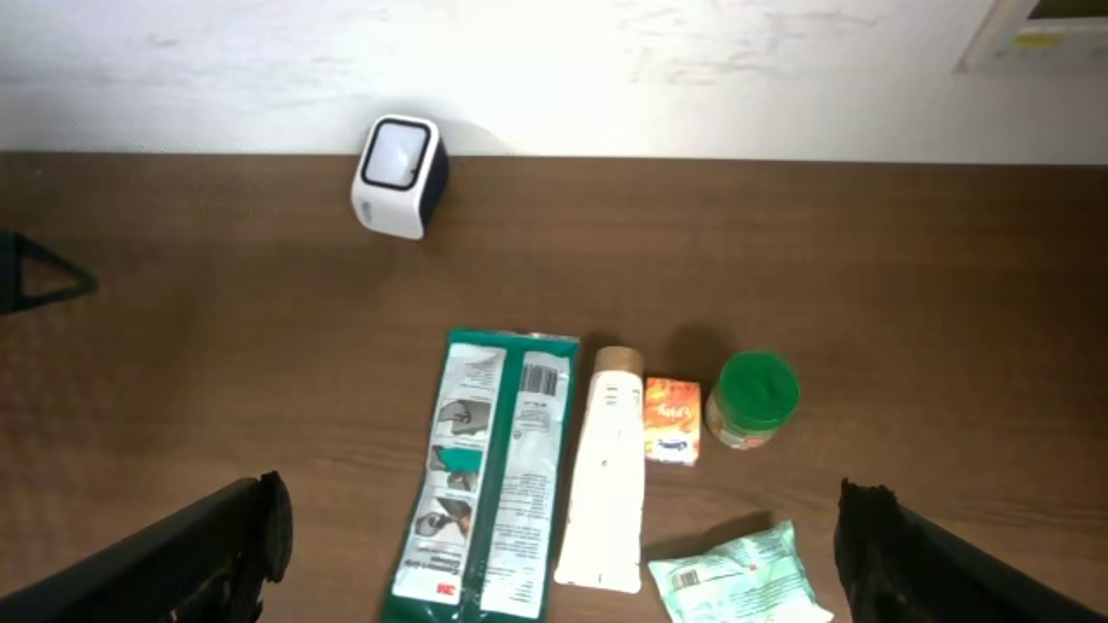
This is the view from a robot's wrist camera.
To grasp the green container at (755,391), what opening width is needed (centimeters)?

About 6 centimeters.

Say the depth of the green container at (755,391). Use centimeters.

About 47 centimeters.

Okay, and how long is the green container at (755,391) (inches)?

About 4 inches.

